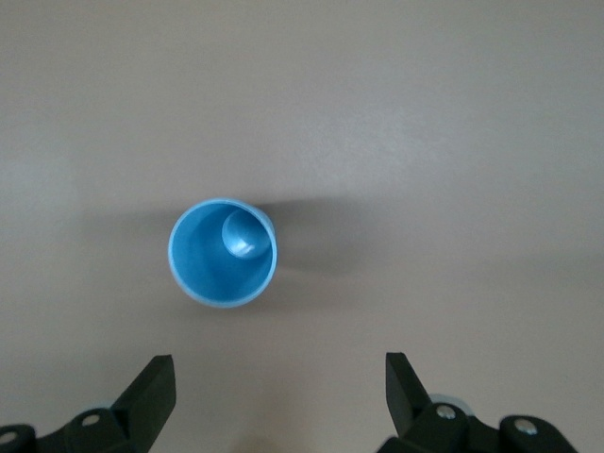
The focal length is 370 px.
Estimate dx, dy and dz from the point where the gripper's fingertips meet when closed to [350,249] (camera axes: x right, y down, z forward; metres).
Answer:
(0.058, -0.037, 0.214)

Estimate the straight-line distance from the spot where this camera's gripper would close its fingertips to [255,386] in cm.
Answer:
26.8

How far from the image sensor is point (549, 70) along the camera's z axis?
1.136ft

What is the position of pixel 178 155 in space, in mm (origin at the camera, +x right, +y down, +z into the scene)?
(-128, -74, 371)

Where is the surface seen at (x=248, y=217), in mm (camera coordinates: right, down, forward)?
(-57, -11, 377)

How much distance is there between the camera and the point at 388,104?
1.169 ft

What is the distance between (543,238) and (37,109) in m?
0.532

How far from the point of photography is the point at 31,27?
1.175 ft

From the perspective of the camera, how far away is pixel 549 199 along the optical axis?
0.363 meters

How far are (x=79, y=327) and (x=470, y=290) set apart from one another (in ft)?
1.391

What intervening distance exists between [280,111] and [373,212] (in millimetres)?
137

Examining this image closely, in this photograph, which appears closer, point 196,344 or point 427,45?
point 427,45

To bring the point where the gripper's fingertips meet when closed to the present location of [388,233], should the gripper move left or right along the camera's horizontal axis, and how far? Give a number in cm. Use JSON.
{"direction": "right", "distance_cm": 9.7}

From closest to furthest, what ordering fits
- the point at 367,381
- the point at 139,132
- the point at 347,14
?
the point at 347,14 → the point at 139,132 → the point at 367,381

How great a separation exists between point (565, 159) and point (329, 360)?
31.5cm

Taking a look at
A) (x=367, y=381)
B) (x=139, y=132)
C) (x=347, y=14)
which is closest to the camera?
(x=347, y=14)

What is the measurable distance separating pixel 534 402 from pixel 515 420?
1.236 feet

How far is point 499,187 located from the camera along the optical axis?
1.191 ft

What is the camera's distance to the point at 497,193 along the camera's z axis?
14.33 inches

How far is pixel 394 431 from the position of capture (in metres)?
0.404

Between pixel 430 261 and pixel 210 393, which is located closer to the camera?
pixel 430 261

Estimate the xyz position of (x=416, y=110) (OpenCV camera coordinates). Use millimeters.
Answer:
(110, -115, 356)

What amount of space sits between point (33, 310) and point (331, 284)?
1.079 feet

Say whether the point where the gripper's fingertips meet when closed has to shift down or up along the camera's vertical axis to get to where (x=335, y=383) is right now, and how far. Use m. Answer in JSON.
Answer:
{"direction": "down", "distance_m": 0.110}

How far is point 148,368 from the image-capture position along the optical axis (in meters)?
0.134

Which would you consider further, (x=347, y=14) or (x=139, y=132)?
(x=139, y=132)

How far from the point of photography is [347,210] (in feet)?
1.221
